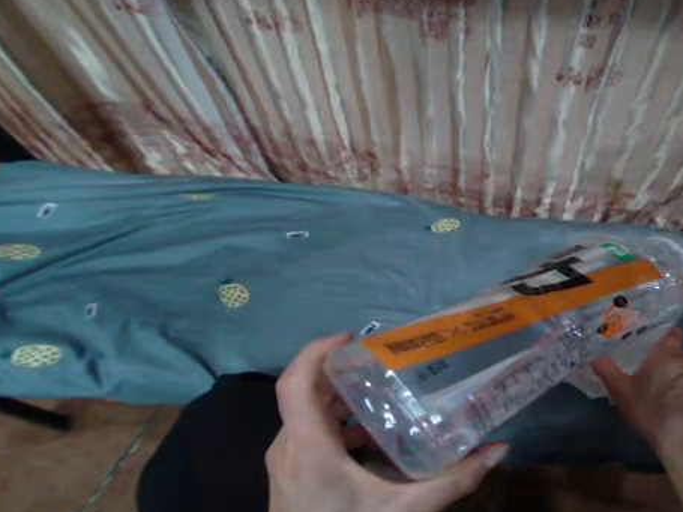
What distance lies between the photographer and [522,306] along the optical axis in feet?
0.716

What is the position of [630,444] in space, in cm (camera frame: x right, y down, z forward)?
(24.7, 22.5, 36.8)

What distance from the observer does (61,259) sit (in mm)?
662

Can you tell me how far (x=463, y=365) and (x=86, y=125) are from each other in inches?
53.56

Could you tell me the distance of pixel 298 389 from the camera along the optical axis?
0.761ft

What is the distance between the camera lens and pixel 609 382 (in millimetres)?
342

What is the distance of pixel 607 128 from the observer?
2.556 ft

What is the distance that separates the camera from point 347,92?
1015 millimetres

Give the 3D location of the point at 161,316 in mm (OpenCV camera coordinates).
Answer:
(-163, 81, 584)

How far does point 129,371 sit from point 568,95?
0.781 m

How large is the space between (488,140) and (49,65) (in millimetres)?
896

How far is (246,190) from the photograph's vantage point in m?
0.704

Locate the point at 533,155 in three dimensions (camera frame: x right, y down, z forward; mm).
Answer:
(368, -266, 886)

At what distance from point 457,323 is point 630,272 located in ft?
0.328

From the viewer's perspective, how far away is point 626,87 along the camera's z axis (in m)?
0.701

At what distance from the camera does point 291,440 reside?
0.225 meters
